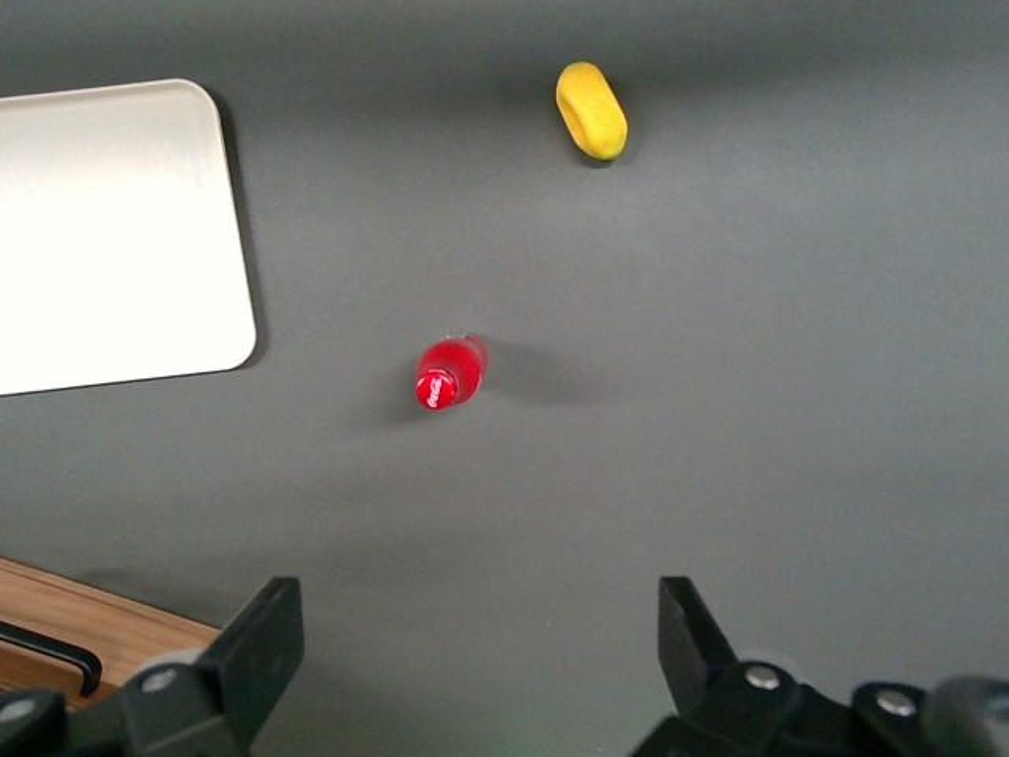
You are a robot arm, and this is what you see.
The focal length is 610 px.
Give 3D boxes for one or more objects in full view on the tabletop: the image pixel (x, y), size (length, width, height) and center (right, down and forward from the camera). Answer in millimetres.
red bottle: [450, 371]; [51, 42, 179]; [-42, -11, 519] mm

